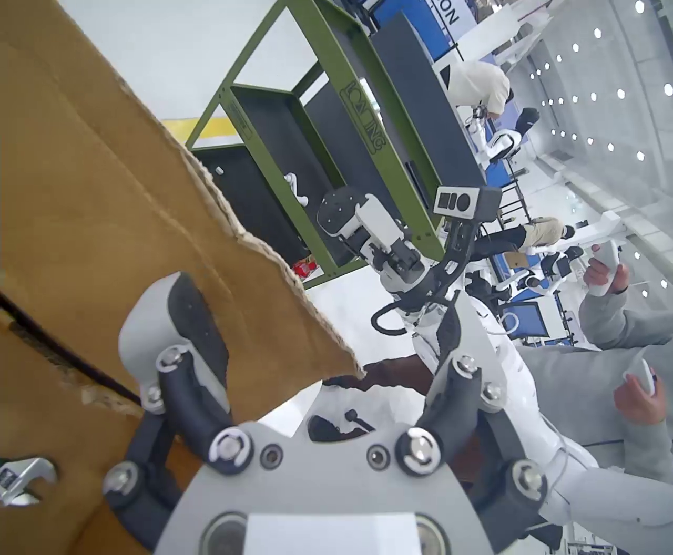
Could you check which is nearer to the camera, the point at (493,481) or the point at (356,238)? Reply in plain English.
Weighing the point at (493,481) against the point at (356,238) for camera distance, the nearer is the point at (493,481).
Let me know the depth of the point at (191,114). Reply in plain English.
The distance from the camera to the point at (191,114) is 1.137 m.
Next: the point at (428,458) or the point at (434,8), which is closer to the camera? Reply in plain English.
Weighing the point at (428,458) against the point at (434,8) for camera distance, the nearer is the point at (428,458).
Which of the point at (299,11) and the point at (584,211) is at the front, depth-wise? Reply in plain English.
Between the point at (299,11) and the point at (584,211), the one that comes first in depth is the point at (299,11).
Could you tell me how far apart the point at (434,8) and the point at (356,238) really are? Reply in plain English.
The point at (434,8) and the point at (356,238) sit about 5.807 m from each other.
